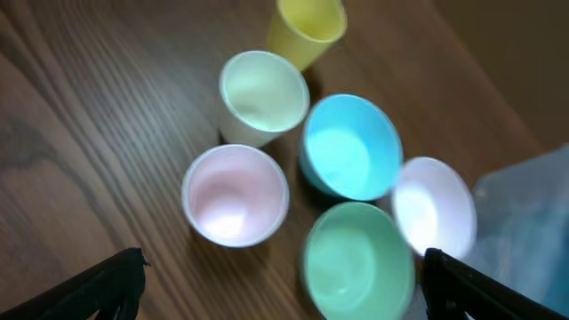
fingertip approach distance the pale pink cup - 6.8 inches
depth of the light blue bowl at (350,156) - 14.1 inches
the pale pink cup side-to-side offset relative to the gripper - 2.0 inches left
the light blue bowl L-R distance from jaws - 3.2 inches right
